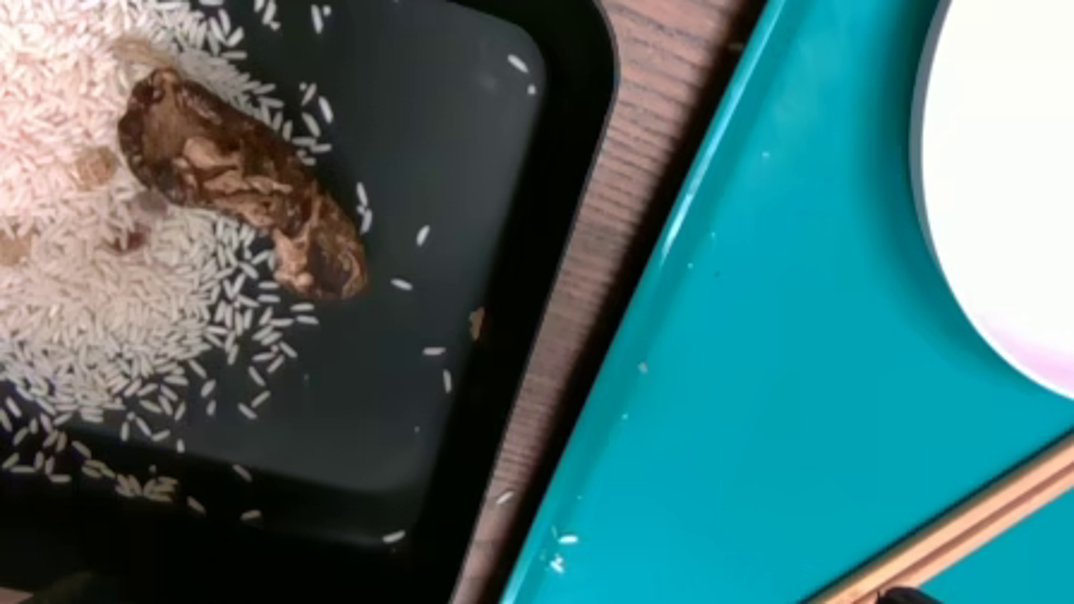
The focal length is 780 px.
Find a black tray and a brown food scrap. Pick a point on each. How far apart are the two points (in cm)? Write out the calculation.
Black tray: at (367, 449), depth ≈ 24.2 cm
Brown food scrap: at (202, 152), depth ≈ 18.8 cm
Gap across the image ≈ 8.5 cm
Depth gap = 24.2 − 18.8 = 5.4 cm
Straight-line distance = √(gap across the image² + depth gap²) = √(8.5² + 5.4²) = 10.1 cm
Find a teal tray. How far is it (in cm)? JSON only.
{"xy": [806, 411], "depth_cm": 25.2}
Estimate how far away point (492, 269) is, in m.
0.23
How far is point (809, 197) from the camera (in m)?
0.23
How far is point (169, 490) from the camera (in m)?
0.24
